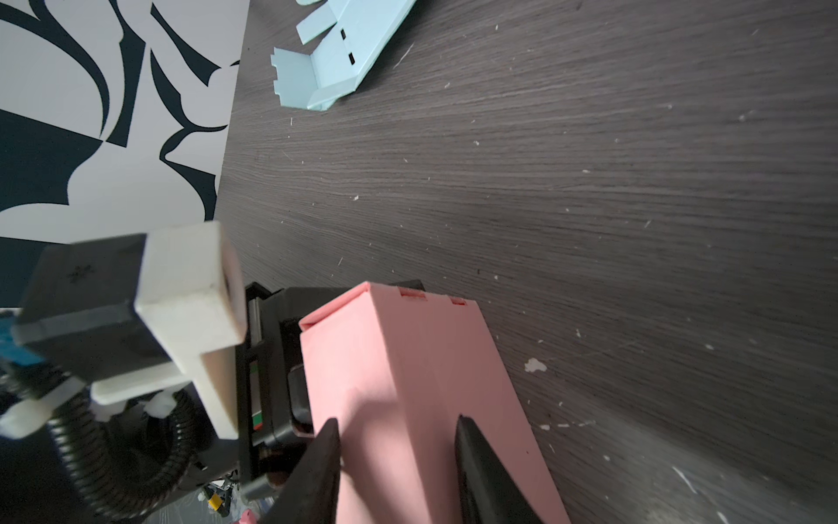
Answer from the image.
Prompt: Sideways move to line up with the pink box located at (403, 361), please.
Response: Measured sideways from the fingers, the position of the pink box is 0.1cm to the left.

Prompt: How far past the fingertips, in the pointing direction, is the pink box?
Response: The fingertips would draw level with the pink box after a forward move of 1.3cm.

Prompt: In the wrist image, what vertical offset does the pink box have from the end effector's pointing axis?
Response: The up/down move of the end effector in its own frame that lines it up with the pink box is 1.6cm up.

